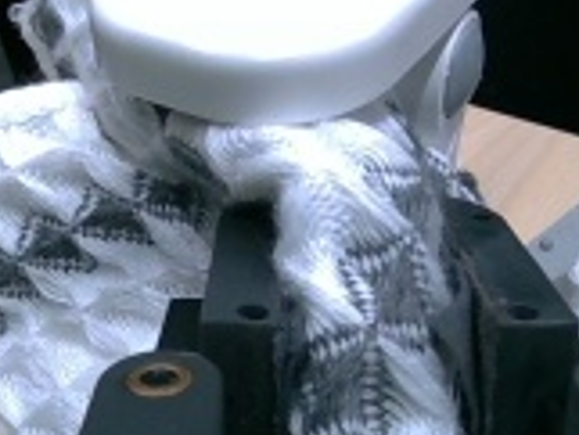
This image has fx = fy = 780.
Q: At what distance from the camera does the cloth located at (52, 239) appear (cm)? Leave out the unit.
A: 12.9
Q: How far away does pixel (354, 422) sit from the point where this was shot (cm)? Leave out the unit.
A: 8.2
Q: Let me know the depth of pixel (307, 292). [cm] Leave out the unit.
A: 8.4
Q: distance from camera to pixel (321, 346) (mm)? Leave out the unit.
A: 82
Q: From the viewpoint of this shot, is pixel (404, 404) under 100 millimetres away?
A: yep
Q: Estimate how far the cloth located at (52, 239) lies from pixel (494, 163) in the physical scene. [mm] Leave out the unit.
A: 507
